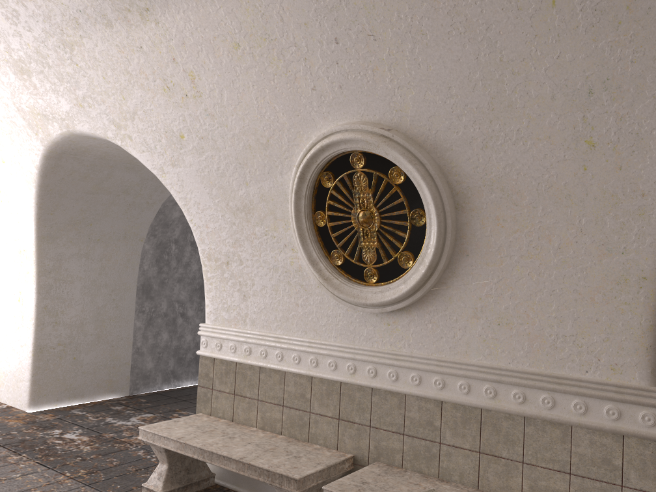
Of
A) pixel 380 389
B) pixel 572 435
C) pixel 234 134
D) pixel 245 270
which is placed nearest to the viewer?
pixel 572 435

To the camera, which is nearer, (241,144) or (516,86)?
(516,86)

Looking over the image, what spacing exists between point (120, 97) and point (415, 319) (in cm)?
291

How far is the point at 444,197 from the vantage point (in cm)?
335

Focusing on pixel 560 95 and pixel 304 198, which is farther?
pixel 304 198

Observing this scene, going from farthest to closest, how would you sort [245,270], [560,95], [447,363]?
[245,270] → [447,363] → [560,95]

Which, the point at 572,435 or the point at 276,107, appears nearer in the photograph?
the point at 572,435

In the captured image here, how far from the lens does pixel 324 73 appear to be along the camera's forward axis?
3.51 metres

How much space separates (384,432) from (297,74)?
2353 millimetres

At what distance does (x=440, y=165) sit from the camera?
3.37 meters

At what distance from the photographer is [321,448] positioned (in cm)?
398

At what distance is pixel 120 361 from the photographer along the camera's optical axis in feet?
23.9

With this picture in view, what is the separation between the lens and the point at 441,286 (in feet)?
11.6

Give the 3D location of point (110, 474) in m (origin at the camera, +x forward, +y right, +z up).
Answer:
(4.63, -1.74, -1.83)

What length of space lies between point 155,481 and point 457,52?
355cm

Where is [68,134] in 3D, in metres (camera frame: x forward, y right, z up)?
(5.31, -2.38, 1.03)

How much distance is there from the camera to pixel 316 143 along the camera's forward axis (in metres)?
3.74

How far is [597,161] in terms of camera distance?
2.88 m

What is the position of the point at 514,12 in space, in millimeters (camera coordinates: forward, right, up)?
(2763, 894, 1122)

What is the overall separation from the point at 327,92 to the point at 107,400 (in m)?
5.26

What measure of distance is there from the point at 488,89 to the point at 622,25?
2.23ft

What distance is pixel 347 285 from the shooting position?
3870mm

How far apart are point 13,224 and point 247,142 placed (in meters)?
3.84
